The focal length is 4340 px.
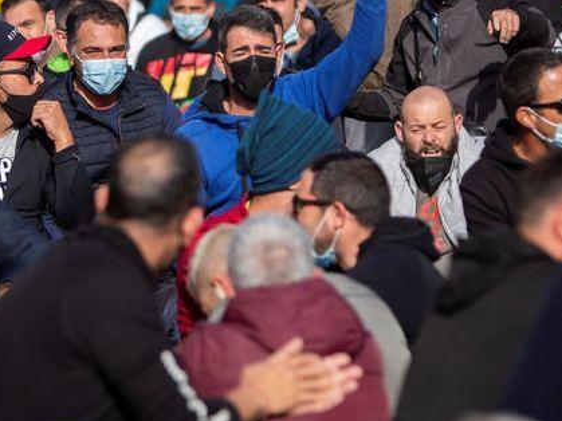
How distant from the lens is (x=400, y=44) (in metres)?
19.1

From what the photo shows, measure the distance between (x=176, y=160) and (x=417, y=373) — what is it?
104cm

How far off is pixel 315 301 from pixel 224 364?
0.31m

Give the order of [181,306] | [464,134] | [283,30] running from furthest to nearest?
1. [283,30]
2. [464,134]
3. [181,306]

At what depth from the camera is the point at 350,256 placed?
44.7ft

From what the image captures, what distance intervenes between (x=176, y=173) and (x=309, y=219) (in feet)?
8.15

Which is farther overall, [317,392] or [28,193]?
[28,193]

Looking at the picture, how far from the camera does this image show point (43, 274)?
37.1 feet

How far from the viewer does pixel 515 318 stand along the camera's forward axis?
34.2 feet

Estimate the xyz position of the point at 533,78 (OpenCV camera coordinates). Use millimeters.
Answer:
(890, -466, 15329)

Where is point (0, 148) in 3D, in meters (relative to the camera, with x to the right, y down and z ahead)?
(-1.18, -0.26, 18.23)

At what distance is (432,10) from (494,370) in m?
8.62

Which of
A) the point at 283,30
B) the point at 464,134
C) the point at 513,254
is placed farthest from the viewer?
the point at 283,30

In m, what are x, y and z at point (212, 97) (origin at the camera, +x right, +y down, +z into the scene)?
(-0.28, -0.46, 17.60)

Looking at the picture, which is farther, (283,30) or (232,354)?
(283,30)

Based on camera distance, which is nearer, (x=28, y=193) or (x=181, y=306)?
(x=181, y=306)

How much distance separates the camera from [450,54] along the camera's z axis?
18.8 m

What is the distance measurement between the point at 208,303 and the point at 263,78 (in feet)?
13.3

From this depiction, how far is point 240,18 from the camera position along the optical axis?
17.6 metres

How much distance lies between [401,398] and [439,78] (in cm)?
819

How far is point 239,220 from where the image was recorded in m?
15.2

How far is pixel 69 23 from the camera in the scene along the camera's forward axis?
18.7 metres

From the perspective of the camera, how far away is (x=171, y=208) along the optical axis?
11.3 metres
